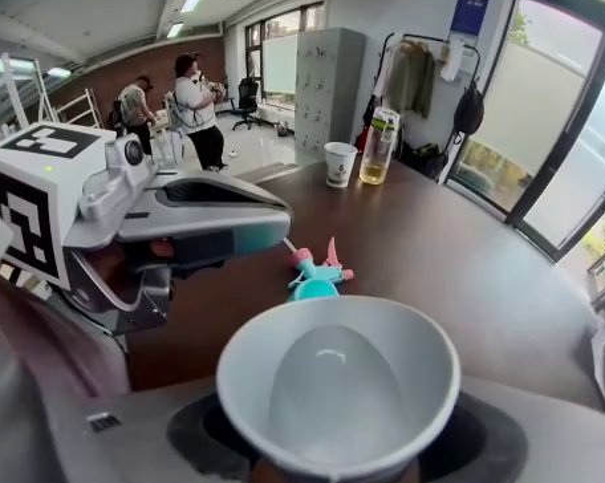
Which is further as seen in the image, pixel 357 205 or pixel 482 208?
pixel 482 208

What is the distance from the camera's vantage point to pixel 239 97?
4.69 m

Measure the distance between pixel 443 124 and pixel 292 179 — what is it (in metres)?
2.21

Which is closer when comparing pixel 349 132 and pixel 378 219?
pixel 378 219

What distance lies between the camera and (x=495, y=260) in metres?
0.30

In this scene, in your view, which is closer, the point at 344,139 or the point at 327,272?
the point at 327,272

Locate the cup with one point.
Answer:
(337, 385)

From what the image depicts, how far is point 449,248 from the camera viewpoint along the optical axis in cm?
32.4

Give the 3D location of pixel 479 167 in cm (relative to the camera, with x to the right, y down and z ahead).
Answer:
(204.5, -97.6, 178.5)

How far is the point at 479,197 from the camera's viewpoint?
1868mm

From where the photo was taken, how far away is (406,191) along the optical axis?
1.543 feet

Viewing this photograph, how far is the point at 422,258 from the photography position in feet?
1.01

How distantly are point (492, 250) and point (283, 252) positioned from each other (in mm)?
448

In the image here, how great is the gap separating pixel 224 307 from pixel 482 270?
44.8cm

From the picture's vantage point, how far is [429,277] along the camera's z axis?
10.87 inches

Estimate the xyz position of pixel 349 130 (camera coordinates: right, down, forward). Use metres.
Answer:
(0.667, -1.728, 2.885)

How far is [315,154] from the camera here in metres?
3.25

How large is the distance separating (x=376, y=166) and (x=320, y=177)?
0.14 m
